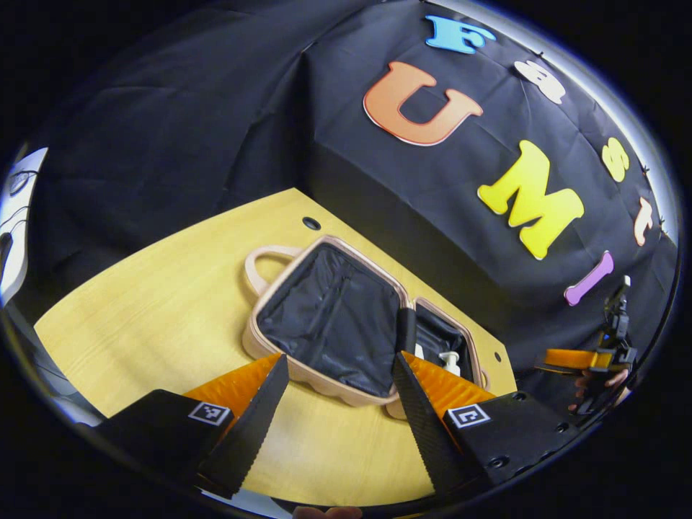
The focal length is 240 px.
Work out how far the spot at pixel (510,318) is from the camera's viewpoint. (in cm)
About 67.2 cm from the camera.
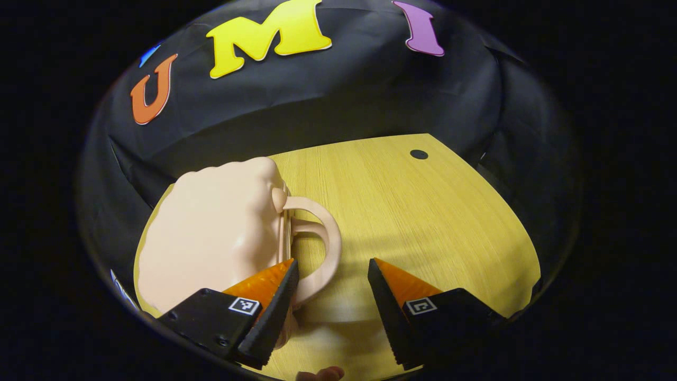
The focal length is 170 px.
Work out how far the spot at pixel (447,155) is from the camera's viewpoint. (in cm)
About 39.4 cm from the camera.
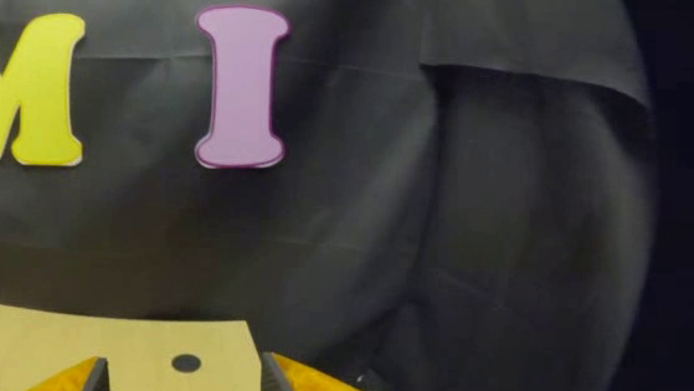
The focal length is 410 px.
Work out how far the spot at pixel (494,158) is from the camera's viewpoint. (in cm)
About 78.8 cm from the camera.
